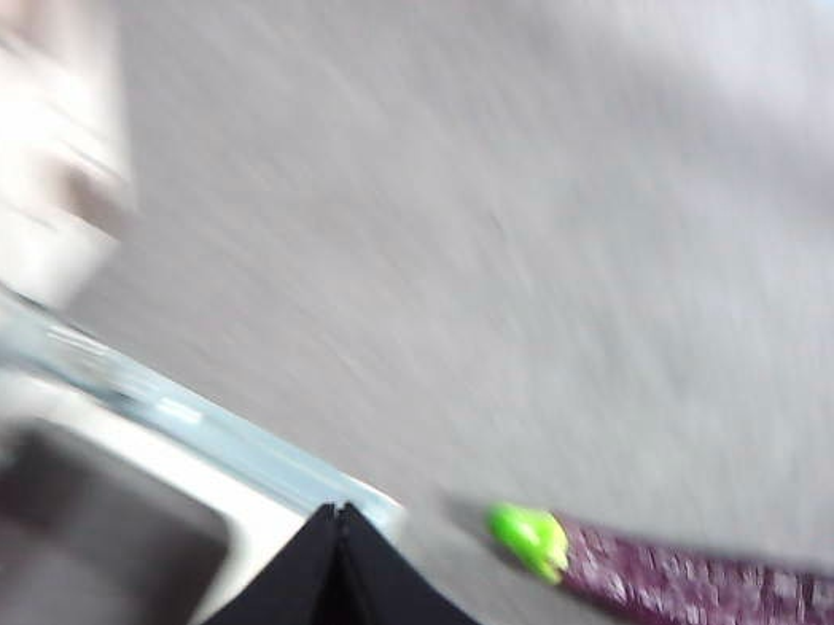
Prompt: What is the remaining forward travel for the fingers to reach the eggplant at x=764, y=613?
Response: About 130 millimetres.

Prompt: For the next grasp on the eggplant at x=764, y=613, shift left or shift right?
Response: Right.

